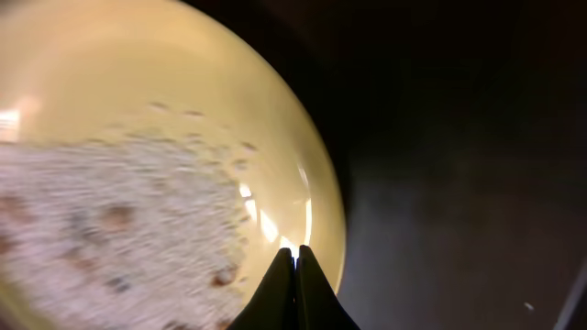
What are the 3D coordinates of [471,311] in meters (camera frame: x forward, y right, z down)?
(0.132, 0.081, 0.066)

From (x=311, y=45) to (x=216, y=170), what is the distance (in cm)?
6.4

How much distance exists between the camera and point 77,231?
14.7 cm

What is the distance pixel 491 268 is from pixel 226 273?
11.8 centimetres

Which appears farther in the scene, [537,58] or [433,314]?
[433,314]

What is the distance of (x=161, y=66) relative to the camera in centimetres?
12.1

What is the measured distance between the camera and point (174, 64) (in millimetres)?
120

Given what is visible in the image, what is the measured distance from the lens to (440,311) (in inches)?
5.31

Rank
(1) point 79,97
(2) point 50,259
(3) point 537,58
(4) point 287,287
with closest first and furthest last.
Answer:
(4) point 287,287 → (3) point 537,58 → (1) point 79,97 → (2) point 50,259

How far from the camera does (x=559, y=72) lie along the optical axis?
0.103m

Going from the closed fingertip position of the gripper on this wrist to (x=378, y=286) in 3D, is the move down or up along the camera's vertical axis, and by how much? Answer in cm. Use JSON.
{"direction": "down", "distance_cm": 2.2}

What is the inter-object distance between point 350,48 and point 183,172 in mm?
87

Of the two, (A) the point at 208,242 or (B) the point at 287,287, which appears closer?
(B) the point at 287,287

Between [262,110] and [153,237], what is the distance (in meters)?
0.082

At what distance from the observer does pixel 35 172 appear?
0.143 m

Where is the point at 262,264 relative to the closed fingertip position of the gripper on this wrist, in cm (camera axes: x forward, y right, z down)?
(4.3, -1.3, 1.2)

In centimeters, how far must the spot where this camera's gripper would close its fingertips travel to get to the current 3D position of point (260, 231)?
4.1

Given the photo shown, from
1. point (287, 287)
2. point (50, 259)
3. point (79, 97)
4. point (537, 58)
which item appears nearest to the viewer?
point (287, 287)

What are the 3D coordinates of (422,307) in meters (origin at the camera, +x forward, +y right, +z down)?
(0.136, 0.061, 0.066)

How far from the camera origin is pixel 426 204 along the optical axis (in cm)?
12.3

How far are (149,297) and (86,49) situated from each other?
4.73 inches

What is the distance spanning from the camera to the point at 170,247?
0.466ft

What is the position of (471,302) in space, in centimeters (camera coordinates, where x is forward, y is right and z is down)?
(13.1, 8.1, 6.2)

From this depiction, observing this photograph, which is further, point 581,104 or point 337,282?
point 337,282

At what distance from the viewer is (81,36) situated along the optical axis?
12.3cm

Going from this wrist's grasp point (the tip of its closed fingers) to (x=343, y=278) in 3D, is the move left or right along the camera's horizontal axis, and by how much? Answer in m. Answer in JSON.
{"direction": "right", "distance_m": 0.025}

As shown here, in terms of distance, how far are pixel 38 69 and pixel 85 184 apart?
0.055 m
